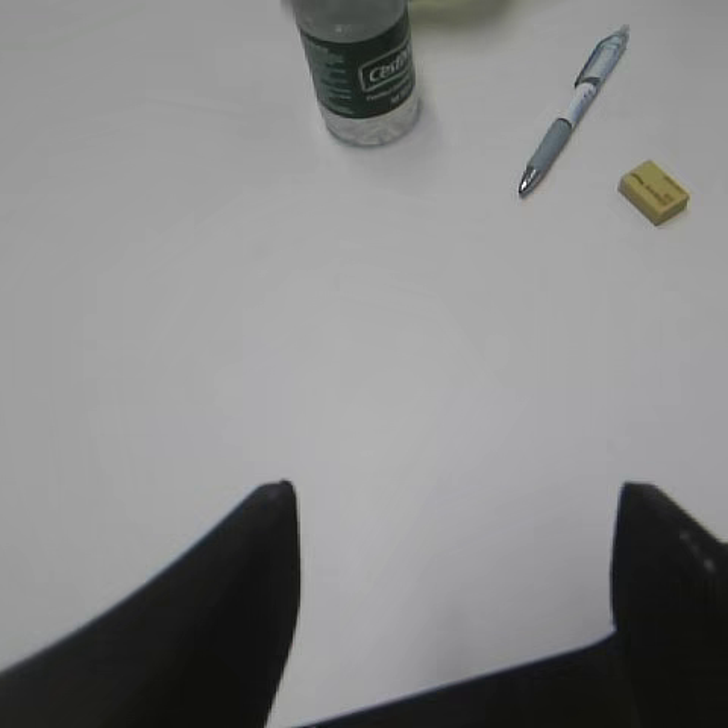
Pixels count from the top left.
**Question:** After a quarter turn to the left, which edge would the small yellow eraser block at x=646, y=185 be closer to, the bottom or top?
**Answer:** top

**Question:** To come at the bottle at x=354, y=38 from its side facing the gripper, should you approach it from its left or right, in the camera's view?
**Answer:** right

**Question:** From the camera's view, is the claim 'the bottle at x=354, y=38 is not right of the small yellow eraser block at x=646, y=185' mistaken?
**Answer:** no

